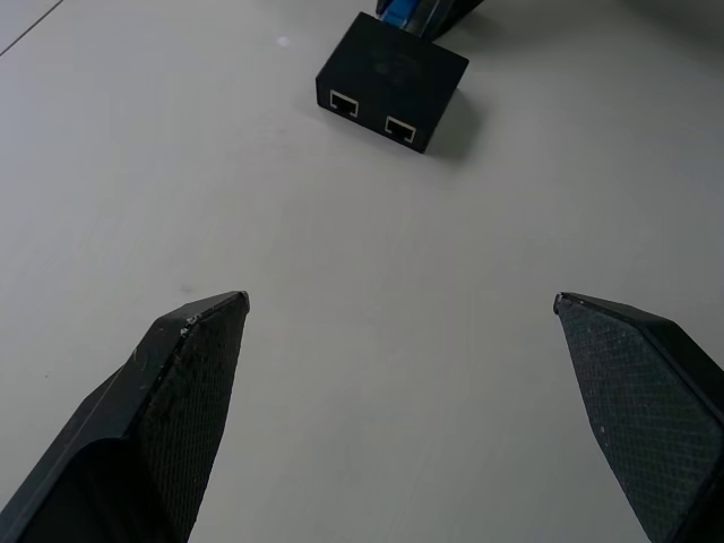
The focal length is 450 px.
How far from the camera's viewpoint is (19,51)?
0.615 feet

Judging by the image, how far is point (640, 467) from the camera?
70 millimetres

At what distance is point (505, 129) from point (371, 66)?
62 mm

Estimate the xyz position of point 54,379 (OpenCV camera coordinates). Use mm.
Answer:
(-101, 35, 145)

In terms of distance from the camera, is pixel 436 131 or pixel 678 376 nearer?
pixel 678 376

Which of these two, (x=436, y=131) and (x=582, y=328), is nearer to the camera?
(x=582, y=328)

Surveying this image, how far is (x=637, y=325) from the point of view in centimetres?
7.2

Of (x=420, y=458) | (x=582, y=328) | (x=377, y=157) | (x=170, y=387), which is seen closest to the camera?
(x=170, y=387)

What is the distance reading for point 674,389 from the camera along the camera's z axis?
0.206 feet

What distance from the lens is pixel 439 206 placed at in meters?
0.18

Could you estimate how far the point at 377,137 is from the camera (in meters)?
0.18

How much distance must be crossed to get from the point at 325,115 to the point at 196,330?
0.14 meters

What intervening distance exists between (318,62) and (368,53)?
2.4 centimetres

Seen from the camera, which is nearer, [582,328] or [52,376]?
[582,328]

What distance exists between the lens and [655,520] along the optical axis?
6.5cm

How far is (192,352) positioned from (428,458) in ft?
0.29

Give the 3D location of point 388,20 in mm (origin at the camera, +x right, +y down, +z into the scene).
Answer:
(12, -111, 195)

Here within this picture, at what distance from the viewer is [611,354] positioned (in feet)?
0.26

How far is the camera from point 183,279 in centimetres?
15.7

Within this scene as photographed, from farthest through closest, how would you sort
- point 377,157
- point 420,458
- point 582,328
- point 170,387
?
1. point 377,157
2. point 420,458
3. point 582,328
4. point 170,387

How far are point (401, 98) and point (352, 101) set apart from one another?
0.064 ft

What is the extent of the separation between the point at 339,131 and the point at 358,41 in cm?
3.8

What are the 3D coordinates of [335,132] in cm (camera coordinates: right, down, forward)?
(-1.1, -5.8, 18.4)
